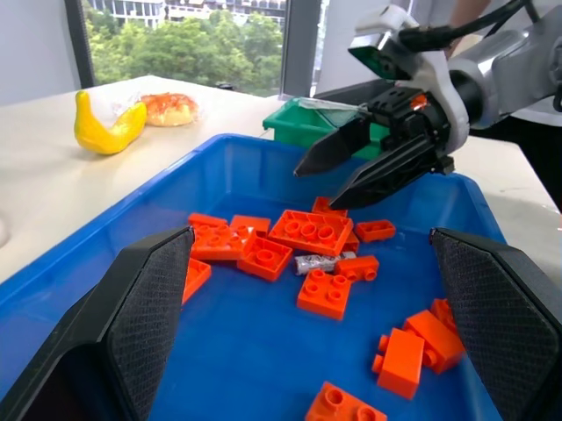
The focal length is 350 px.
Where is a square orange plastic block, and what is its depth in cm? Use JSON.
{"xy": [399, 368], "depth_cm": 17.8}
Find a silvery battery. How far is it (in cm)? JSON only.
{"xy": [311, 262], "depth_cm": 24.6}
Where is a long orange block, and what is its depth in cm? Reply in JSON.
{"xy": [198, 275], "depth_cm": 23.0}
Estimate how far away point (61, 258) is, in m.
0.165
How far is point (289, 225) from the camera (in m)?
0.273
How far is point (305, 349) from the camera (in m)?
0.199
